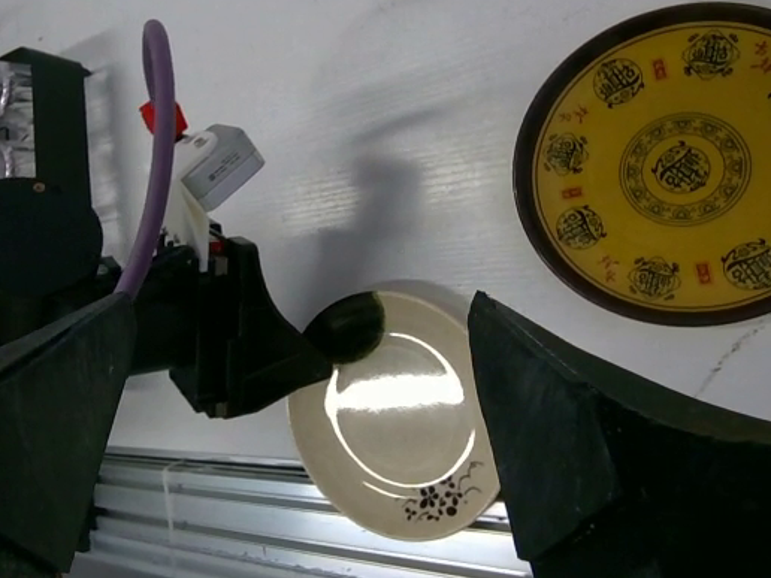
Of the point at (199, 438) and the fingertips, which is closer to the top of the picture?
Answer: The fingertips are closer to the top edge than the point at (199, 438).
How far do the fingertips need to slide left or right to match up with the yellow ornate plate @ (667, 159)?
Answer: Measured sideways from the fingers, the position of the yellow ornate plate @ (667, 159) is 17.6 cm right.
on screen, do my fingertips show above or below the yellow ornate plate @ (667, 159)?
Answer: The fingertips appear below the yellow ornate plate @ (667, 159) in the image.
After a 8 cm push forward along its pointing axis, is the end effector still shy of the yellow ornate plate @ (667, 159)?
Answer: yes
